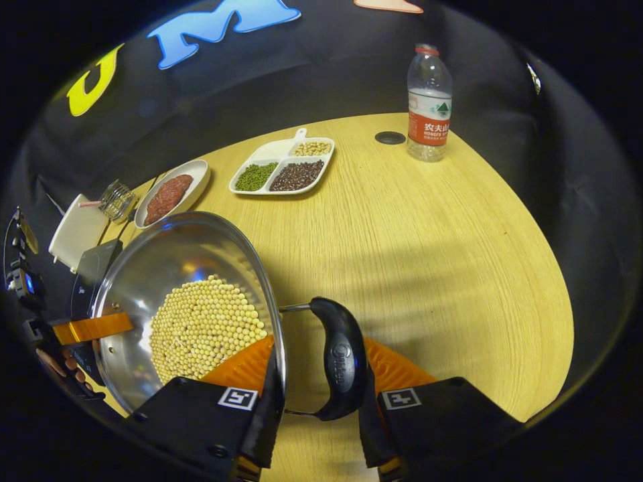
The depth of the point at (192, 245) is 7.3 in.
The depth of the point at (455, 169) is 10.1 in.
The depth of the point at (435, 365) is 5.0 in.
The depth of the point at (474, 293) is 6.1 in.
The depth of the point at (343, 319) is 4.0 in.
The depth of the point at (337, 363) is 3.3 in.
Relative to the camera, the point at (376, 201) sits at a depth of 9.7 in.
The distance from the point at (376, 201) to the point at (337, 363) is 8.2 in.
